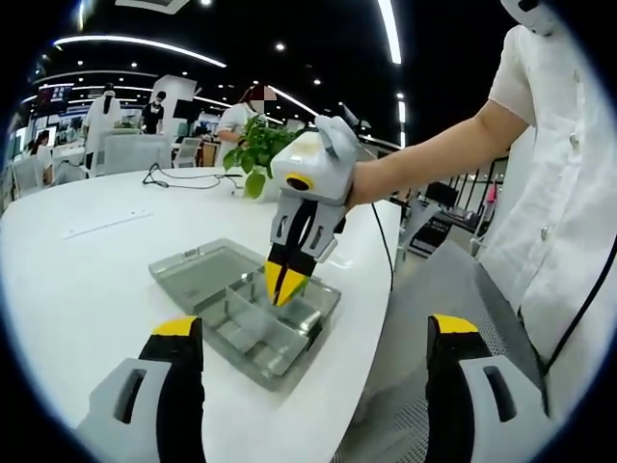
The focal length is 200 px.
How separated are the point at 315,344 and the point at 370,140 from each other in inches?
224.24

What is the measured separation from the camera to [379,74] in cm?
286.2

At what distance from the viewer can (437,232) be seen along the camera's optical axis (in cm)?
260.1

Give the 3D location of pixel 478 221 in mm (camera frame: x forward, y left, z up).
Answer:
(2283, -2469, 138)

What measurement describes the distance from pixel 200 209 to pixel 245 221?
0.480ft

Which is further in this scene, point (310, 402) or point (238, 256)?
point (238, 256)

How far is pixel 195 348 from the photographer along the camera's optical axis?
0.227ft

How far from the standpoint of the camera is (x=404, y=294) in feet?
1.122

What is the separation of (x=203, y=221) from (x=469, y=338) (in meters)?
0.534

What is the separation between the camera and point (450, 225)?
2.461m

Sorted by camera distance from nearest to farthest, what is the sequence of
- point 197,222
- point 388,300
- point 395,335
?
point 395,335
point 388,300
point 197,222

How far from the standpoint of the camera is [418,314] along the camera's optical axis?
0.852ft

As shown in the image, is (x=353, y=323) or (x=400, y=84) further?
(x=400, y=84)

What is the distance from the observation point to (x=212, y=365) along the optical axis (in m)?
0.161

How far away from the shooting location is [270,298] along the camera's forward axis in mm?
216

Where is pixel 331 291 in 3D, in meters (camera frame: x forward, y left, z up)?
(0.275, -0.026, -0.085)

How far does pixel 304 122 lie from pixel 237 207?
5.382m

